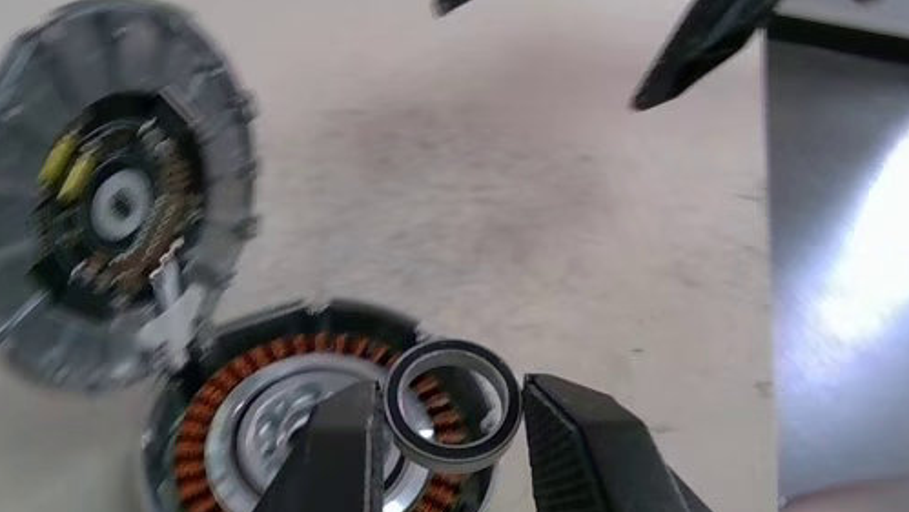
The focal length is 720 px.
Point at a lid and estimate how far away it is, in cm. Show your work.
Location: (95, 214)
Endpoints: (12, 364), (191, 20)
Size in pixels = sqrt((191 - 12)^2 + (364 - 20)^2) = 388 px
Real size ≈ 8.7 cm
Distance = focal length * real size / size in pixels = 720 * 8.7 / 388 = 16.1 cm
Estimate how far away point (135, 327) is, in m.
0.181
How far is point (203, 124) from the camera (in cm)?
17.4
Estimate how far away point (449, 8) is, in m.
0.253
